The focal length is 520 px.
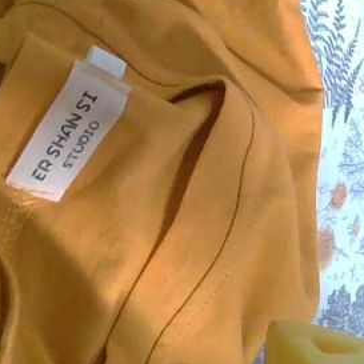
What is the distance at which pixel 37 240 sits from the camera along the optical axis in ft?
0.449

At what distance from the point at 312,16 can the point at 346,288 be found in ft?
0.678

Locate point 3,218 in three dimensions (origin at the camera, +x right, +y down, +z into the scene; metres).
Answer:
(-0.046, 0.009, 0.131)

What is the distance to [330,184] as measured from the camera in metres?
0.360

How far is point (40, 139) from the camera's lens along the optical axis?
0.130 meters

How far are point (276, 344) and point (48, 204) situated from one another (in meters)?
0.073

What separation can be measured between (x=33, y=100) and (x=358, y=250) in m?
0.341

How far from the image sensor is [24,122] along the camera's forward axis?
12.7cm

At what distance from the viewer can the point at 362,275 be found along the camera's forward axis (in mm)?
428

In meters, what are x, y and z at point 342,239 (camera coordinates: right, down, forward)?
(0.113, 0.041, 0.389)

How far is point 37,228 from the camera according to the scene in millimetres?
136

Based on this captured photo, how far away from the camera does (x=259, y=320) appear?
0.182 m

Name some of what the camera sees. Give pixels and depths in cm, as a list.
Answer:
- white neck label (72, 129): 13.3 cm

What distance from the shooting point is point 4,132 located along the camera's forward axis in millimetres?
126
